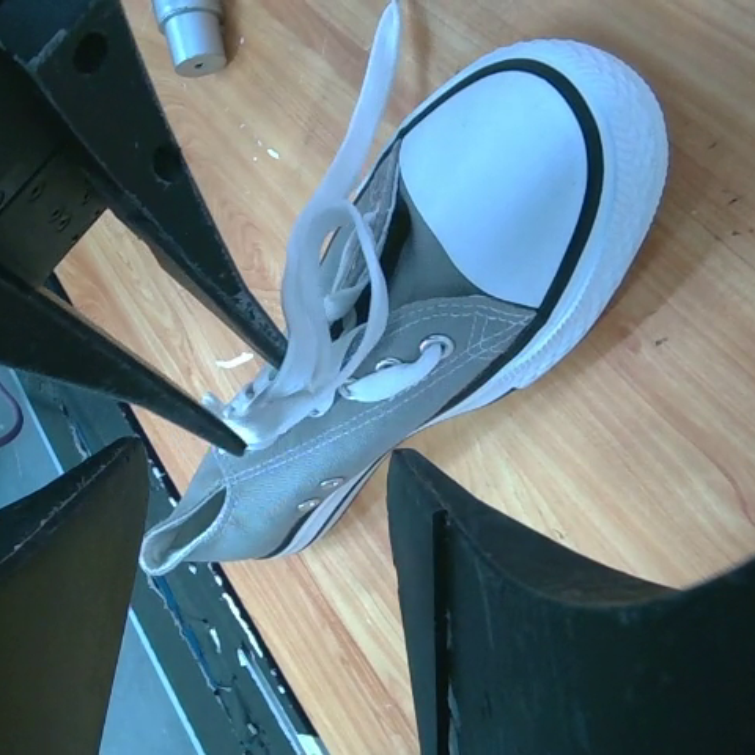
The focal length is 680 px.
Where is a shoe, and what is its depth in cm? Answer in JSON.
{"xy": [491, 228], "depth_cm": 18.0}
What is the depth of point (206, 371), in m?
0.38
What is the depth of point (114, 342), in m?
0.16
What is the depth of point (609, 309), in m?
0.20
